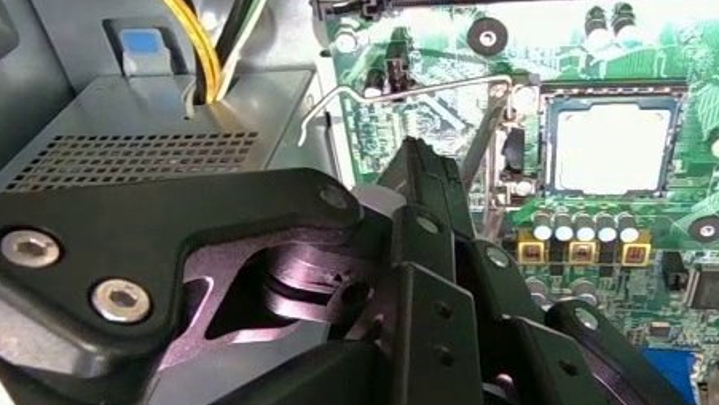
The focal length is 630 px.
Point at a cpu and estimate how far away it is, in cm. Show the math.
Location: (612, 147)
Edge pixels: (546, 145), (671, 145)
Size in pixels = 671 − 546 = 125 px
Physical size ≈ 3.9 cm
Depth = focal length × physical size ÷ size in pixels = 630 × 3.9 ÷ 125 = 19.7 cm
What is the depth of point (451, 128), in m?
0.212
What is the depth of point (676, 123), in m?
0.193
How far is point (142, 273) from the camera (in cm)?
7.7
